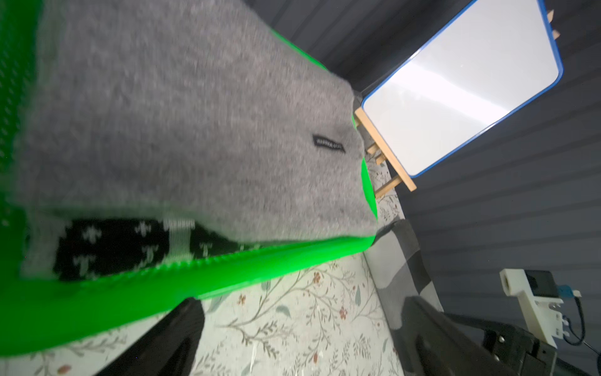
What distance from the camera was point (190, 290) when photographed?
4.91 inches

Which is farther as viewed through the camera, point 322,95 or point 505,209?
point 505,209

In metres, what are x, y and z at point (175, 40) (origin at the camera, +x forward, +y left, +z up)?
(0.159, 0.094, 0.103)

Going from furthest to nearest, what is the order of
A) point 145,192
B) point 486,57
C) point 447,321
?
point 486,57, point 145,192, point 447,321

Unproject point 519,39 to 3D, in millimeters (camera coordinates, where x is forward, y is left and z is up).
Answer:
(347, -363, 229)

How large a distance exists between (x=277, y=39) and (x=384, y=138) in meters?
0.29

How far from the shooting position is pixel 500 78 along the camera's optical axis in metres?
0.37

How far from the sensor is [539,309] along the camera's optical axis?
23.9 cm

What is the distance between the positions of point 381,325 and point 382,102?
39.1 cm

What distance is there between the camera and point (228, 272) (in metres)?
0.14

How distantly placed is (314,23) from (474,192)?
21.36 inches

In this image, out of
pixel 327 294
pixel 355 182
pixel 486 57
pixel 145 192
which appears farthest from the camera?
pixel 486 57

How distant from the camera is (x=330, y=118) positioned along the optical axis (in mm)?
291

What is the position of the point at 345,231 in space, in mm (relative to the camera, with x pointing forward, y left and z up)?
(234, -51, -46)

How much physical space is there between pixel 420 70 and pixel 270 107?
31.6 cm

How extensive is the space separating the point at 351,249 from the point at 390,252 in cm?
25.3

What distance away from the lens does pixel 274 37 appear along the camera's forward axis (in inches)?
9.04

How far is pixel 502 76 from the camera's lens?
372 mm

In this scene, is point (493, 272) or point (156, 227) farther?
point (493, 272)

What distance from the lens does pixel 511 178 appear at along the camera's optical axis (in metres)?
0.49

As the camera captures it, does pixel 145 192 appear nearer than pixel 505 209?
Yes

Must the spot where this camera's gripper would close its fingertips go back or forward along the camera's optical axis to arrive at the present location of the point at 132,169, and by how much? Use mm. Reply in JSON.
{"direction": "forward", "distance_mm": 17}

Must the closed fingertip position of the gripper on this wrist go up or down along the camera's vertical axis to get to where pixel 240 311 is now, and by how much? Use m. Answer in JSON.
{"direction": "down", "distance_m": 0.079}

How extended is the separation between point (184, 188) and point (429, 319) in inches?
5.36

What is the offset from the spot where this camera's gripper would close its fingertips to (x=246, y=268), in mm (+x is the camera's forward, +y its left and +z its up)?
(57, 39, -5)

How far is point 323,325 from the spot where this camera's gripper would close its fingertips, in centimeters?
24.9

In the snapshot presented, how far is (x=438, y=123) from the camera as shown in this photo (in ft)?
1.36
